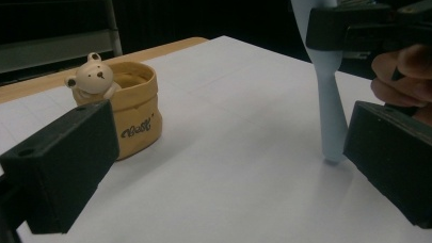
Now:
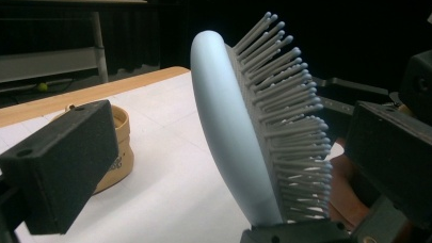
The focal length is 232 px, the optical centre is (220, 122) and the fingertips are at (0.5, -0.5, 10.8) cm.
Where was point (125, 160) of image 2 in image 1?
[154, 122]
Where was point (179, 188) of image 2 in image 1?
[214, 152]
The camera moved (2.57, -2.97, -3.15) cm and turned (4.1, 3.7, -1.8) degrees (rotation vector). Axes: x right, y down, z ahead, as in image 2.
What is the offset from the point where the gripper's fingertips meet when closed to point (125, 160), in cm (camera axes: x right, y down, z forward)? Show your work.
Same point in image 1: (154, 122)
Lens distortion: small
With the camera's turn undone = (154, 122) rotated by (-4.1, -3.7, 1.8) degrees = (137, 136)
Parallax in y = 136 - 160 = -24 px
Pixels from centre = 136 - 122 = 14 px
Depth = (focal length × move down - pixels from centre × move ahead) / parallax = (232 × (-2.97) - 14 × (-3.15)) / (-24) = (-689.04 - (-44.1)) / (-24) = -644.94 / (-24) = 26.9 cm
Right of the camera = (x - centre x) × depth / focal length = (125 - 220) × 26.9 / 232 = -11.0 cm
Down from the camera = (y - centre y) × depth / focal length = (160 - 122) × 26.9 / 232 = 4.4 cm
From the fingertips = (right, down, depth) - fingertips = (-11.0, 4.4, 26.9) - (0.5, -0.5, 10.8) = (-11.5, 4.9, 16.1) cm
Would closing now pinch that exact spot? no
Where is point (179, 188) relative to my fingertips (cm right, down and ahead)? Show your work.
Same point in image 1: (214, 152)
Lens distortion: small
With the camera's turn undone = (214, 152) rotated by (-4.1, -3.7, 1.8) degrees = (198, 169)
Parallax in x = 198 - 179 = 19 px
Pixels from centre = 198 - 220 = -22 px
Depth = (focal length × move right - pixels from centre × move ahead) / parallax = (232 × 2.57 - (-22) × (-3.15)) / 19 = (596.24 - 69.3) / 19 = 526.94 / 19 = 27.7 cm
Right of the camera = (x - centre x) × depth / focal length = (179 - 220) × 27.7 / 232 = -4.9 cm
Down from the camera = (y - centre y) × depth / focal length = (188 - 122) × 27.7 / 232 = 7.9 cm
From the fingertips = (right, down, depth) - fingertips = (-4.9, 7.9, 27.7) - (0.5, -0.5, 10.8) = (-5.4, 8.4, 16.9) cm
Would closing now pinch that exact spot? no
